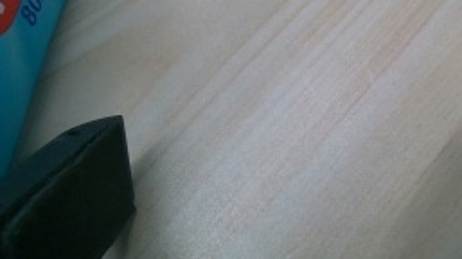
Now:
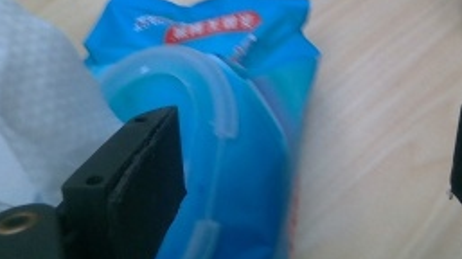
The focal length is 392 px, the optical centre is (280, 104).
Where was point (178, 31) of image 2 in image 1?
out of view
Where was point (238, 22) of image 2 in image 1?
out of view
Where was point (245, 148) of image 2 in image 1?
out of view
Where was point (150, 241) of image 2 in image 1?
on the gripper
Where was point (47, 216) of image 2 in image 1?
on the gripper
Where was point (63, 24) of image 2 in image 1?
out of view
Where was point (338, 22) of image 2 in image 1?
out of view
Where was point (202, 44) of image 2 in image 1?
out of view
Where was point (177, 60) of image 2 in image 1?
out of view
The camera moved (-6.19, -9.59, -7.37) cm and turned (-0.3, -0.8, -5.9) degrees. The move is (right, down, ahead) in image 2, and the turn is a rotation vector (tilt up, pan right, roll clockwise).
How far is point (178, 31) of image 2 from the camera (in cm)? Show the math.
In image 1: out of view, so can't triangulate
Depth ≈ 18.9 cm
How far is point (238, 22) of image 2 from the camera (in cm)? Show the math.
In image 1: out of view, so can't triangulate
Depth ≈ 18.9 cm
